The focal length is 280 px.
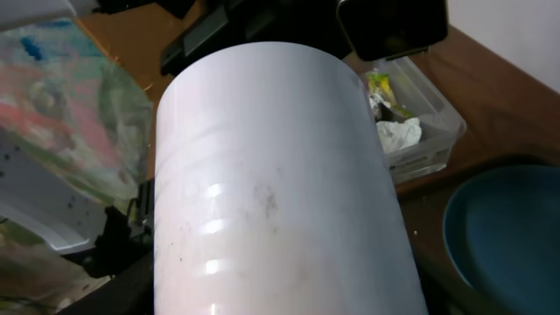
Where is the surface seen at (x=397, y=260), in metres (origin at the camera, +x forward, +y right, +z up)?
(0.073, 0.031, -0.027)

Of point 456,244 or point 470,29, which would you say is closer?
point 456,244

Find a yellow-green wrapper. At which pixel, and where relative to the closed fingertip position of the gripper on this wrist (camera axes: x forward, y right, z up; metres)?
(383, 87), offset (0.481, 0.216, 0.174)

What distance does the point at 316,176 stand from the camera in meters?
0.07

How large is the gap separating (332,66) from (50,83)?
3.359 ft

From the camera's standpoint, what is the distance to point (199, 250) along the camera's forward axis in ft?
0.22

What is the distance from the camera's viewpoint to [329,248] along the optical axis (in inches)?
2.59

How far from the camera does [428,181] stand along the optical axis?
442 millimetres

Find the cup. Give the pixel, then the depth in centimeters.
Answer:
(272, 175), 7.1 centimeters

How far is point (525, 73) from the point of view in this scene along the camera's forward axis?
502 mm

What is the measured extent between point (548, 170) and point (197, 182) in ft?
1.50

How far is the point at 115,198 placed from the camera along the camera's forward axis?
3.952 ft

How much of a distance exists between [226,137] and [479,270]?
1.347ft

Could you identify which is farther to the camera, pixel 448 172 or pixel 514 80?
pixel 514 80

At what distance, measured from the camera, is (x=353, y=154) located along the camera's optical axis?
80 millimetres

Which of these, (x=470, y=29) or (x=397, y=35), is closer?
(x=397, y=35)

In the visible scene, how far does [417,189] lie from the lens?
17.34 inches

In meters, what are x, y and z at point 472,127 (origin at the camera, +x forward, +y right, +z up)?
(0.476, 0.329, 0.049)
